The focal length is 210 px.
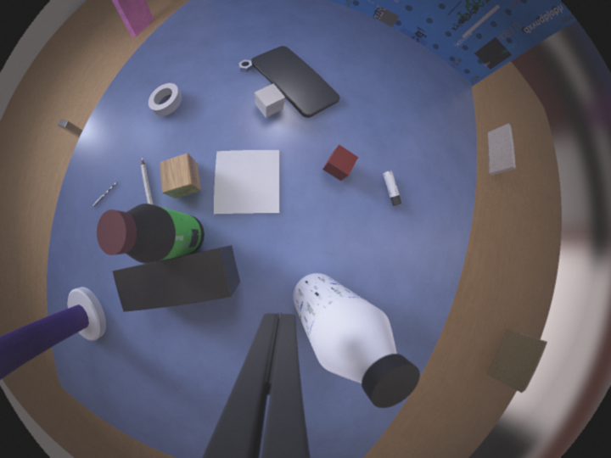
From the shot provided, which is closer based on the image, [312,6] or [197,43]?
[197,43]

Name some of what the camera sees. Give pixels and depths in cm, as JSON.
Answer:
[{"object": "cube", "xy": [340, 163], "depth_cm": 25.2}, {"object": "tile", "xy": [247, 181], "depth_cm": 25.8}, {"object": "pencil", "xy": [146, 182], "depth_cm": 22.9}, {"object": "block", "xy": [178, 280], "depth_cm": 17.8}, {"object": "bottle", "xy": [354, 339], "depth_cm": 11.5}, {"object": "battery", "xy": [392, 188], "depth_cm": 28.2}]

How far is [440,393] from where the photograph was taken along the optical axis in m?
1.110

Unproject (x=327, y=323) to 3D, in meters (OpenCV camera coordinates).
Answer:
(0.015, 0.064, 0.134)

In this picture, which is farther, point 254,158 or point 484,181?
point 484,181

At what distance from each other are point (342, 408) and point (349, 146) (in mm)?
429

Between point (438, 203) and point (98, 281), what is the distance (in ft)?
1.869

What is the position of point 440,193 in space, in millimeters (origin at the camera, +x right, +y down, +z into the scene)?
(234, -61, 315)

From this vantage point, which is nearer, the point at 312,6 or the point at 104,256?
the point at 104,256

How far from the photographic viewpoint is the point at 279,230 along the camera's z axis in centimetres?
26.6

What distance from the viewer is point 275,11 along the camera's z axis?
0.275 m

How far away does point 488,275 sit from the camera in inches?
47.16

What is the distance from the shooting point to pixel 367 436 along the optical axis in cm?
28.0

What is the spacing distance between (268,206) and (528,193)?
277.3 centimetres

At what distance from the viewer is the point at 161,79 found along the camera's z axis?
0.780ft

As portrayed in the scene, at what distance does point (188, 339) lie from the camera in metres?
0.239

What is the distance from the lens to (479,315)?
1.176 m

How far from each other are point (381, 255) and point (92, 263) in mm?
448
